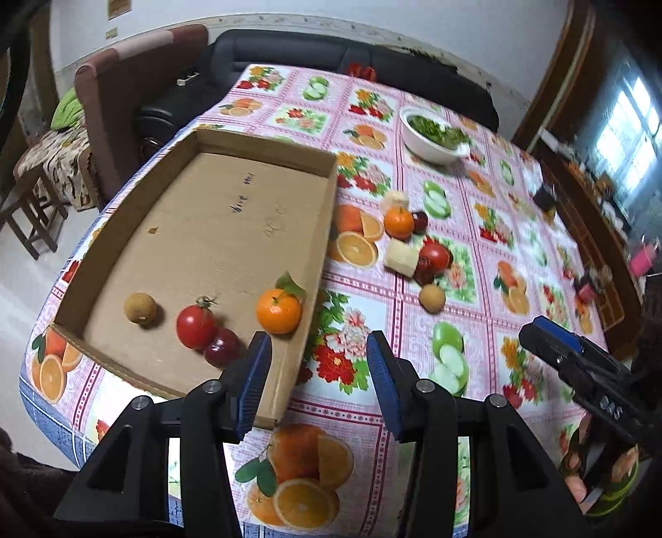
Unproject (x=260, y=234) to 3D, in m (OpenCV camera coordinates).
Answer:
(-0.059, -0.038, 0.252)

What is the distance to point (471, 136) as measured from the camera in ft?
1.580

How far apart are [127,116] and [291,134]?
1.181m

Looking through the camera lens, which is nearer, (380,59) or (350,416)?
(350,416)

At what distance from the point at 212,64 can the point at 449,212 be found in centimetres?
161.3

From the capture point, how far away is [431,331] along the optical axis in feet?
0.760

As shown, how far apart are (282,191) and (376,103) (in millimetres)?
358

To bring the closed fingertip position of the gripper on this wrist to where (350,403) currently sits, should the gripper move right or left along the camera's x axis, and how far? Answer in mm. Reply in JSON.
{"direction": "right", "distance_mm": 26}

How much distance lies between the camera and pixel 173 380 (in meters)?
0.163

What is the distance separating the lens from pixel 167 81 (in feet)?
3.172

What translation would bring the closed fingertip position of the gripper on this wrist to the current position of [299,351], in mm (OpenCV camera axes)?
(-12, 19, 33)

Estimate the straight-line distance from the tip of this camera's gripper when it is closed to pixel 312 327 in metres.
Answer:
0.085

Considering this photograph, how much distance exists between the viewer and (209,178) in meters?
0.285

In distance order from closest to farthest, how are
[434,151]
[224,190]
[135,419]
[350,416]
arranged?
[135,419] < [350,416] < [224,190] < [434,151]

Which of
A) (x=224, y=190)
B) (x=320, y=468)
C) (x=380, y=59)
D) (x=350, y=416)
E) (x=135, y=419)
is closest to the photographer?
(x=135, y=419)

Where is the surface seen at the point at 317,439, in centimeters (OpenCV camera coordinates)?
(0.0, 12.6, 16.2)

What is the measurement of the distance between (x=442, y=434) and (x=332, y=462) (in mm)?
141

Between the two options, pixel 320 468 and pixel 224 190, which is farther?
pixel 224 190

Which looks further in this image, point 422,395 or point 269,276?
point 269,276

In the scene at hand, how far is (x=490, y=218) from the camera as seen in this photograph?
35.9cm

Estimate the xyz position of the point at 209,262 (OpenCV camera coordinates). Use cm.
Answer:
(-10.1, -0.8, 22.3)

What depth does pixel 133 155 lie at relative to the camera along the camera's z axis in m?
1.030

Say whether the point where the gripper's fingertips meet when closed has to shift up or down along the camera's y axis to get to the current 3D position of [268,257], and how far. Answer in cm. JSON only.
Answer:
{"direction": "up", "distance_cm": 4.8}

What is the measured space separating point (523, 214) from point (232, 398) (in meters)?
0.587

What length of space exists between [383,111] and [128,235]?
51.6cm

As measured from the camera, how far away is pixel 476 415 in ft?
0.206

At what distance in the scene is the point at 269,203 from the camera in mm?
278
